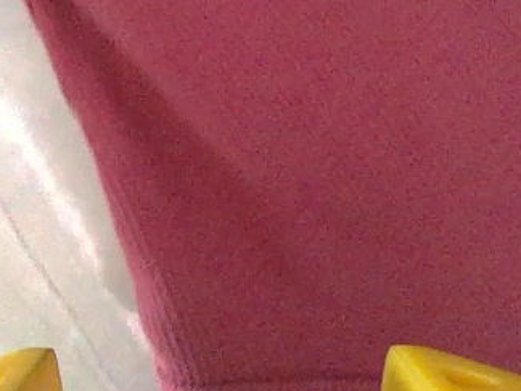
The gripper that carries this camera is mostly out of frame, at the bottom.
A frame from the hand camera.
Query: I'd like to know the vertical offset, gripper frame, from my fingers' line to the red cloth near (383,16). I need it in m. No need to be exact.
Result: Jog 0.04 metres up.
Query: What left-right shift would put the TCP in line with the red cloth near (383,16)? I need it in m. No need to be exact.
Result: From here, 0.03 metres to the right.
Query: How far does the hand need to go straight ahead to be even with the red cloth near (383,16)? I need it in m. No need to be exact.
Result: Roughly 0.05 metres ahead of the tips.
